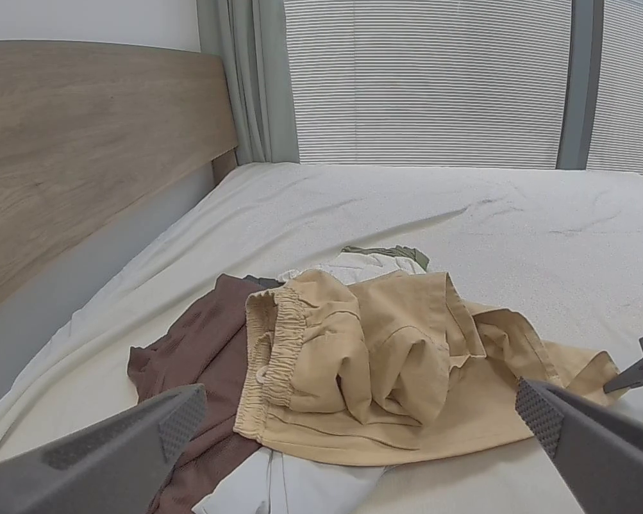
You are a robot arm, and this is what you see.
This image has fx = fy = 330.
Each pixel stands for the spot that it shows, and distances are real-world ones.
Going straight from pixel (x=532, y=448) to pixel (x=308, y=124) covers 56.2 inches.
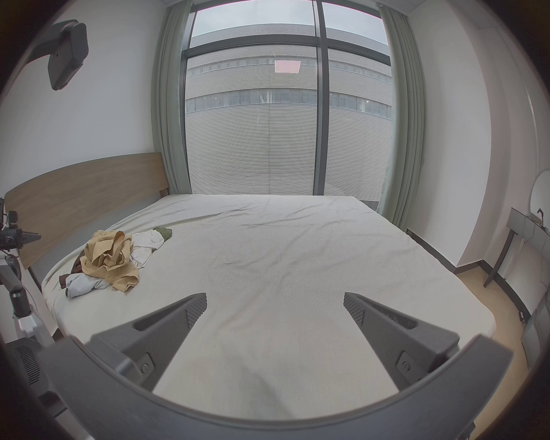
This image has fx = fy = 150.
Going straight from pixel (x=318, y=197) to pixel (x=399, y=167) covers 34.9 inches.
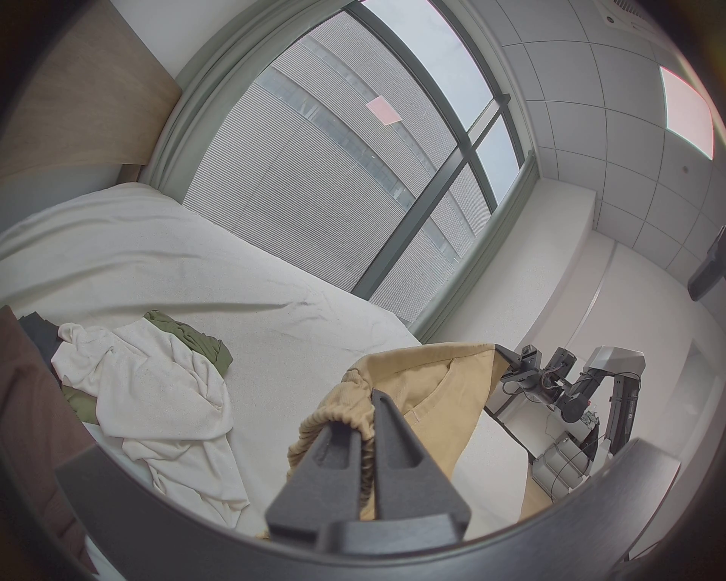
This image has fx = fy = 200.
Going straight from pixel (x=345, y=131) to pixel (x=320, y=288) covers 38.3 inches.
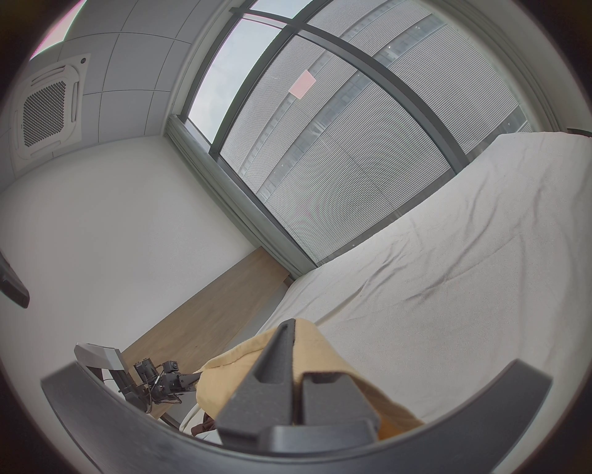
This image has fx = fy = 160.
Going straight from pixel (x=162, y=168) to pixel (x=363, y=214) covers 79.6 inches.
